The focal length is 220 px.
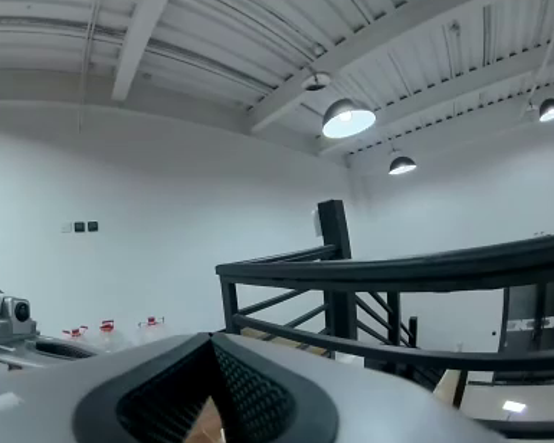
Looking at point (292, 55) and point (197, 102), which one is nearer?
point (292, 55)

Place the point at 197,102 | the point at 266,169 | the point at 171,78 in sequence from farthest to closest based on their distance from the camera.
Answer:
the point at 266,169 > the point at 197,102 > the point at 171,78

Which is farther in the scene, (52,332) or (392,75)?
(392,75)

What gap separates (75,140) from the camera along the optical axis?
137.7cm

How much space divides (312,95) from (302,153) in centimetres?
118.3

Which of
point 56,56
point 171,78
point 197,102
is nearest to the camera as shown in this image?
point 56,56

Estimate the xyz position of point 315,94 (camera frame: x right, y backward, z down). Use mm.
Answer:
(636, -2999, -1828)

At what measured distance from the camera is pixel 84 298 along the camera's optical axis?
4.321 feet

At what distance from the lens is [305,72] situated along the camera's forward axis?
2.38 meters

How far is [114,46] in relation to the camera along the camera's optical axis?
1313 mm

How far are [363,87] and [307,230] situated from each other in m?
2.41

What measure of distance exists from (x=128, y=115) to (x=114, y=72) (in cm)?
52.7

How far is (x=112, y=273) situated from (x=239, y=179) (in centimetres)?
190.9

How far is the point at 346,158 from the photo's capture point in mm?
5598

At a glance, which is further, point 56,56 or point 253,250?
point 253,250

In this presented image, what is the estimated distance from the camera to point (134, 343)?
1588 mm

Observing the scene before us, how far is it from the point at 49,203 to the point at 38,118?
2.807 ft

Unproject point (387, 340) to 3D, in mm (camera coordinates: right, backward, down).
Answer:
(1462, -2556, 1453)

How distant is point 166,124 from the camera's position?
6.908 ft

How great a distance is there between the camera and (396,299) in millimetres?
2748

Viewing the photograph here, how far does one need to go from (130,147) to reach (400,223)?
550.4 cm

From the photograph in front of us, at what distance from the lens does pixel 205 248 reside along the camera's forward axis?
230.5 centimetres

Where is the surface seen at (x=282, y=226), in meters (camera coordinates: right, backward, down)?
(0.091, -3.342, 0.075)
